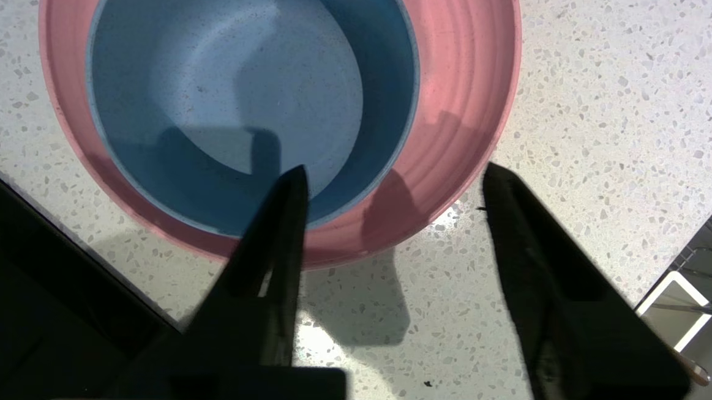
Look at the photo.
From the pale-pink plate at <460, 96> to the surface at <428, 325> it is 10.9 cm.
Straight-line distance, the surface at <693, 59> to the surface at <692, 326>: 42.3 cm.
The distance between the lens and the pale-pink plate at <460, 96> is 18.1 cm.
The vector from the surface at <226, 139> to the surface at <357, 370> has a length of 12.5 cm.
